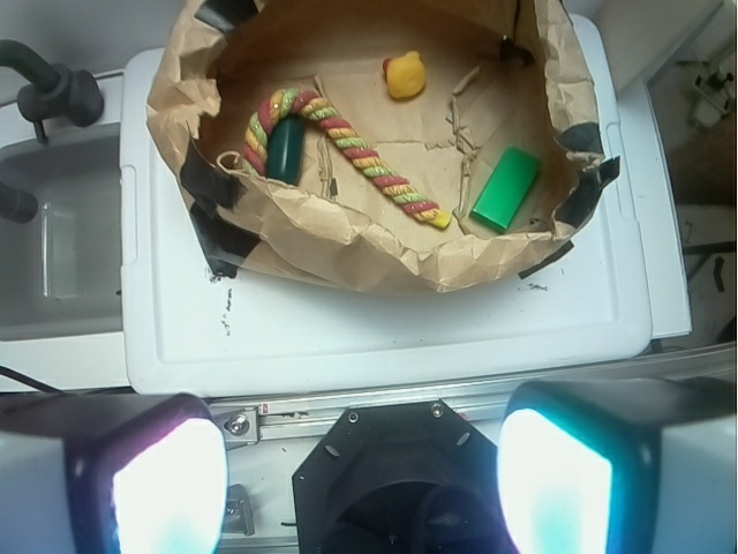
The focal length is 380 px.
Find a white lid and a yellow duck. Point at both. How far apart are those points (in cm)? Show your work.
White lid: at (379, 328), depth ~ 29.0 cm
Yellow duck: at (405, 74), depth ~ 28.3 cm
Offset in the image plane ~ 19.4 cm
Depth offset = 29.0 - 28.3 = 0.7 cm
Distance = sqrt(offset in the image plane**2 + depth offset**2) = sqrt(19.4**2 + 0.7**2) = 19.4 cm
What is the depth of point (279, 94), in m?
0.266
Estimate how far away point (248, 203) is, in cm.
19.5
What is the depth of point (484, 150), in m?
0.298
